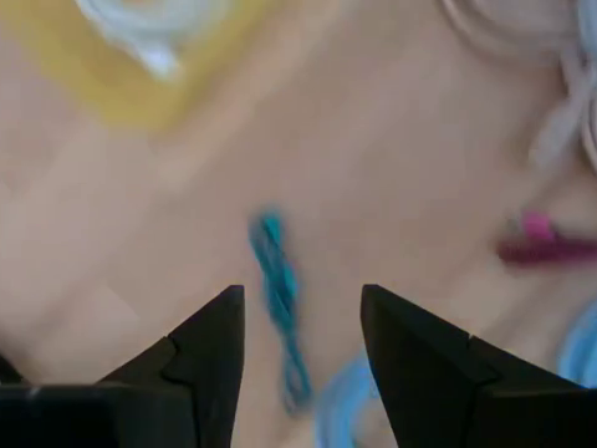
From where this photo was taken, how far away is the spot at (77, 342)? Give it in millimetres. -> Roughly 321 mm from the viewpoint.
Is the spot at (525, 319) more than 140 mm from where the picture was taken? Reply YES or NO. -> YES
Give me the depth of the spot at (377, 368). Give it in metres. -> It's 0.096 m away.
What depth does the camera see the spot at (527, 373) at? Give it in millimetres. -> Around 64 mm.
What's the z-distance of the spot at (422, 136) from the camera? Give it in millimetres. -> Maybe 289 mm.
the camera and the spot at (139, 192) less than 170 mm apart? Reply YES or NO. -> NO
